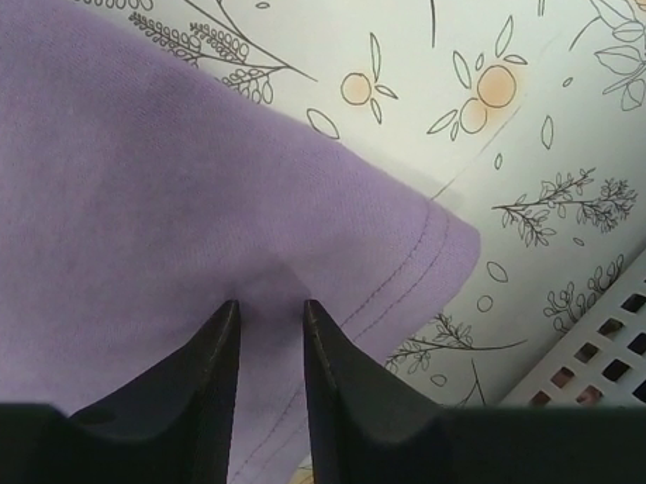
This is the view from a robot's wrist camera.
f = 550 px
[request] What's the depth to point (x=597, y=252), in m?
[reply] 0.195 meters
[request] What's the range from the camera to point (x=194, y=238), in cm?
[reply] 13.7 centimeters
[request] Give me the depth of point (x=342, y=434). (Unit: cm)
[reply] 6.9 centimeters
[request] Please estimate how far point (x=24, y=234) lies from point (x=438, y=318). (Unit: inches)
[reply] 4.9 inches
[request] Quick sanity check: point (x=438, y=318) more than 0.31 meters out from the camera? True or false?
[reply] false
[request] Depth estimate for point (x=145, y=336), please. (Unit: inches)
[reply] 5.6 inches
